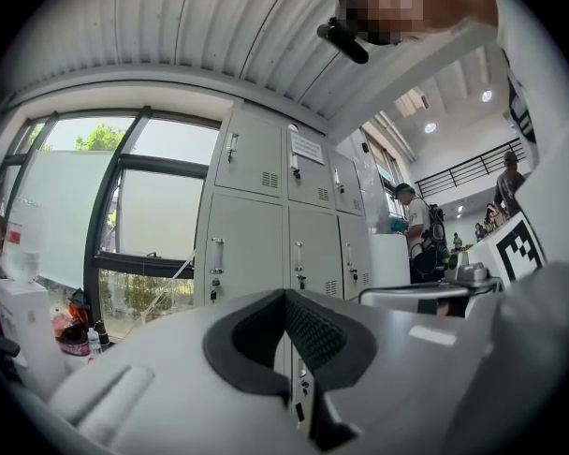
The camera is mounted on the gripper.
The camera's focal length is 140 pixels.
Would you say pixel (219, 164) is behind pixel (383, 201), depth-wise, from the camera's view? (yes/no)
Answer:
no
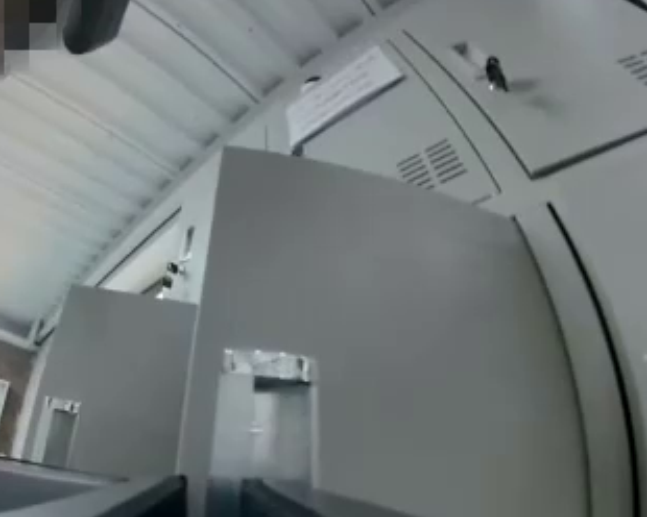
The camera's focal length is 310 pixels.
Would you say pixel (274, 188) is behind pixel (382, 169), depth-wise, from the camera's view? (yes/no)
Answer:
no
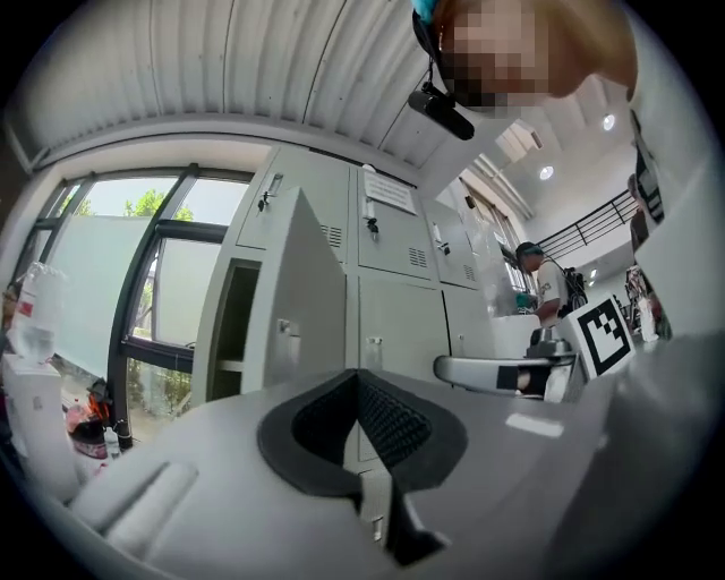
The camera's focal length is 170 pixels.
Would you say pixel (395, 370) is behind pixel (246, 164), depth-wise, from the camera's view? (yes/no)
Answer:
no
